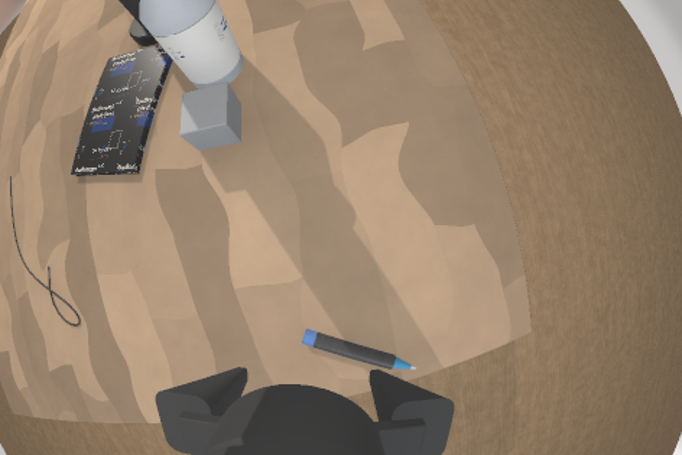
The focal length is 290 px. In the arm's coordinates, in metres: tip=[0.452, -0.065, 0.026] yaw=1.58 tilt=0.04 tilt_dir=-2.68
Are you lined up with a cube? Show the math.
Cube: at (211, 117)
Where the gripper would land: (315, 333)
Gap right in the image ≈ -0.087 m
Gap up in the image ≈ 0.186 m
Image right, in the arm's axes = (cos(yaw), sin(yaw)) = (cos(1.58), sin(1.58)) = (-0.009, 1.000)
Image up, in the arm's axes = (-sin(yaw), cos(yaw)) = (-1.000, -0.009)
Move = gap right × image right + gap up × image up = -0.087 × (-0.009, 1.000) + 0.186 × (-1.000, -0.009) = (-0.185, -0.089) m
Goal = tip + move = (0.452, -0.065) + (-0.185, -0.089) = (0.267, -0.154) m
Distance to move = √((-0.185)² + (-0.089)²) = 0.205 m
Lined up (within 0.02 m)? 0.205 ≥ 0.02, so no
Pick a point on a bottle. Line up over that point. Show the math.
Bottle: at (192, 33)
Where the gripper would land: (315, 333)
Gap right in the image ≈ -0.098 m
Gap up in the image ≈ 0.250 m
Image right, in the arm's axes = (cos(yaw), sin(yaw)) = (cos(1.58), sin(1.58)) = (-0.009, 1.000)
Image up, in the arm's axes = (-sin(yaw), cos(yaw)) = (-1.000, -0.009)
Move = gap right × image right + gap up × image up = -0.098 × (-0.009, 1.000) + 0.250 × (-1.000, -0.009) = (-0.249, -0.100) m
Goal = tip + move = (0.452, -0.065) + (-0.249, -0.100) = (0.203, -0.165) m
Distance to move = √((-0.249)² + (-0.100)²) = 0.268 m
Lined up before moving (within 0.02 m)? 0.268 ≥ 0.02, so no
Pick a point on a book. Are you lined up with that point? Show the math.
Book: at (122, 113)
Where the gripper would land: (315, 333)
Gap right in the image ≈ -0.229 m
Gap up in the image ≈ 0.237 m
Image right, in the arm's axes = (cos(yaw), sin(yaw)) = (cos(1.58), sin(1.58)) = (-0.009, 1.000)
Image up, in the arm's axes = (-sin(yaw), cos(yaw)) = (-1.000, -0.009)
Move = gap right × image right + gap up × image up = -0.229 × (-0.009, 1.000) + 0.237 × (-1.000, -0.009) = (-0.235, -0.231) m
Goal = tip + move = (0.452, -0.065) + (-0.235, -0.231) = (0.217, -0.296) m
Distance to move = √((-0.235)² + (-0.231)²) = 0.330 m
Lined up (within 0.02 m)? 0.330 ≥ 0.02, so no
